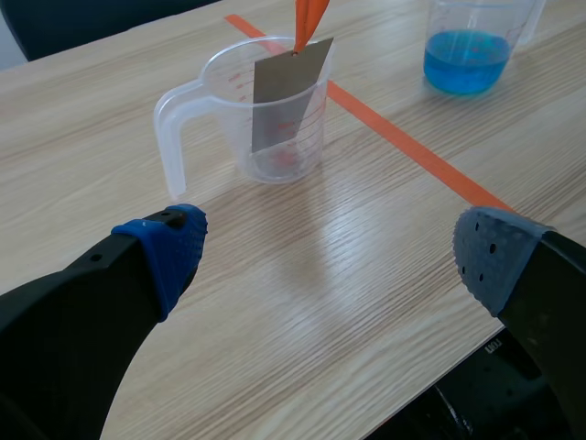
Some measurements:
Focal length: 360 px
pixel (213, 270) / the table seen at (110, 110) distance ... 25.9 centimetres
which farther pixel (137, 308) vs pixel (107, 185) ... Pixel (107, 185)
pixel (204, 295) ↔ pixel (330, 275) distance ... 8.6 centimetres
